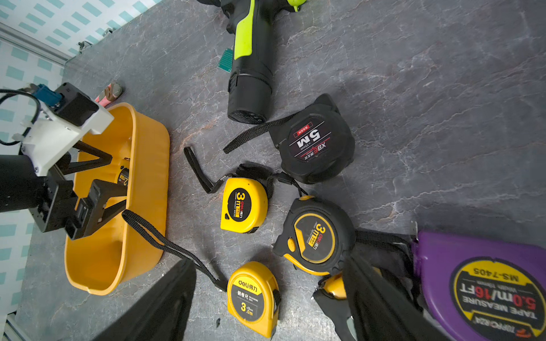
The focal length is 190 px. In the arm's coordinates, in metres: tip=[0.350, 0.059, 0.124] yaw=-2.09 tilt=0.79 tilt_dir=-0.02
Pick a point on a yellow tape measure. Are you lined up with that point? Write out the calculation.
Yellow tape measure: at (245, 197)
Where the gripper would land if lowered straight down: (311, 247)
Gap right in the picture ≈ -0.074 m
Gap up in the picture ≈ 0.043 m
Picture right, in the arm's axes = (cos(yaw), sin(yaw)) = (cos(-2.09), sin(-2.09)) = (-0.496, -0.868)
Picture up, in the arm's axes = (-sin(yaw), cos(yaw)) = (0.868, -0.496)
Move = gap right × picture right + gap up × picture up = -0.074 × (-0.496, -0.868) + 0.043 × (0.868, -0.496) = (0.074, 0.043) m
Goal = tip + move = (0.350, 0.059) + (0.074, 0.043) = (0.424, 0.102) m
Length of the move = √(0.074² + 0.043²) = 0.086 m
Lined up (within 0.02 m)? 0.086 ≥ 0.02, so no
